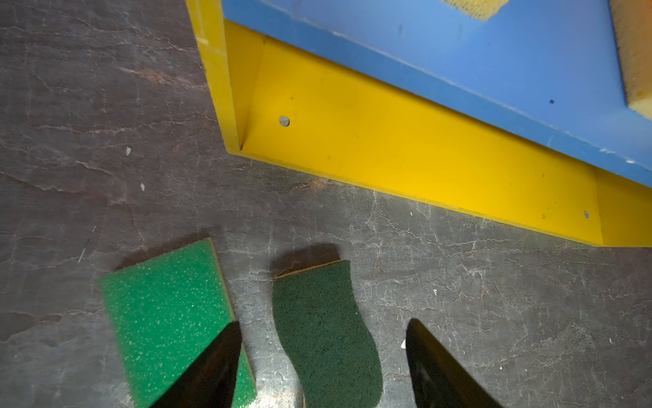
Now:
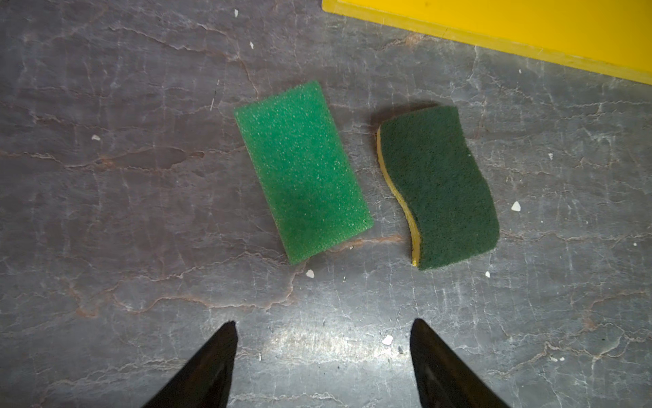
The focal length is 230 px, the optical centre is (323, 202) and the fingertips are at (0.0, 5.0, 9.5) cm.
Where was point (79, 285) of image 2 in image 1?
out of view
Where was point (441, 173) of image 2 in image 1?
[328, 337]
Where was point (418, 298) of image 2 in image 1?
out of view
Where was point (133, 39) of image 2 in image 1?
out of view
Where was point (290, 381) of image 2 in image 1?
out of view
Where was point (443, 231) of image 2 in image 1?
[326, 400]
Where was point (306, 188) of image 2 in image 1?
[180, 366]
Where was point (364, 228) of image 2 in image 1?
[245, 404]
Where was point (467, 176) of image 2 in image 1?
[352, 336]
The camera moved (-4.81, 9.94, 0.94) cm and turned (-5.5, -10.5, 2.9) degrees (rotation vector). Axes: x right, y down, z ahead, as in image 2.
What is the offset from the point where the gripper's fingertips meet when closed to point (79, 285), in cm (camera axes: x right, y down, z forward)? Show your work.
Same point in image 1: out of view, so can't triangulate
Estimated depth ≈ 16.4 cm
Right of the camera ≈ -17.5 cm
Down from the camera ≈ 5.6 cm
From the fingertips = (right, down, depth) − fingertips = (-17.5, 5.6, 16.4) − (0.0, 5.0, 9.5) = (-17.5, 0.6, 6.9) cm
Is that point where the fingertips would close? no
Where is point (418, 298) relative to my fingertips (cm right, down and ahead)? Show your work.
Same point in image 1: out of view, so can't triangulate
Estimated depth ≈ 19.0 cm
Right of the camera ≈ 7.8 cm
Down from the camera ≈ 7.4 cm
From the fingertips = (right, down, depth) − fingertips = (7.8, 7.4, 19.0) − (0.0, 5.0, 9.5) = (7.8, 2.4, 9.5) cm
Is that point where the fingertips would close? no
